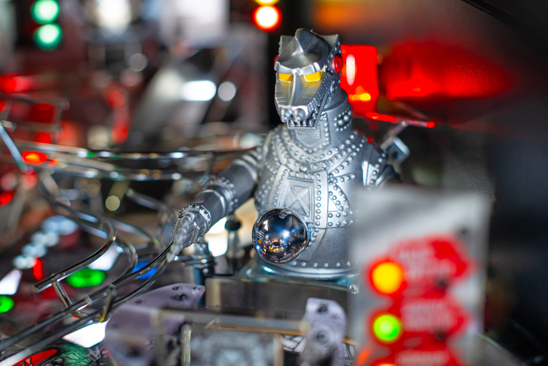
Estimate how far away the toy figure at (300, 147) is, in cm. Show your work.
Endpoints: (337, 35), (169, 261)
Physical span ≈ 13.9 cm
Span in the image = √((337 − 169)² + (261 − 35)²) = 282 px
Focal length ≈ 760 px
Depth = focal length × physical span / span in the image = 760 × 13.9 / 282 = 37.5 cm
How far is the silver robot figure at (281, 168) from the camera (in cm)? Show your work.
Endpoints: (305, 28), (169, 260)
Physical span ≈ 13.3 cm
Span in the image = √((305 − 169)² + (260 − 28)²) = 269 px
Depth = focal length × physical span / span in the image = 760 × 13.3 / 269 = 37.6 cm
